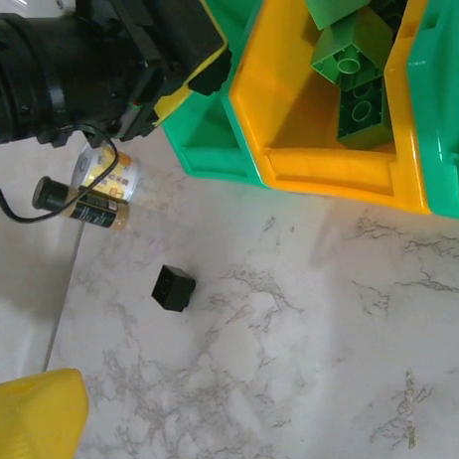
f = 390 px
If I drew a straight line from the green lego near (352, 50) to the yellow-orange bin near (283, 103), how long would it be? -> The direct distance between the green lego near (352, 50) and the yellow-orange bin near (283, 103) works out to 6.0 cm.
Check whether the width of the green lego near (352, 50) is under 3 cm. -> nope
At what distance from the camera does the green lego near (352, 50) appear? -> From where the picture was taken, the green lego near (352, 50) is about 20.8 cm away.
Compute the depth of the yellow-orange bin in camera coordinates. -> The camera sees the yellow-orange bin at a depth of 25.4 cm.
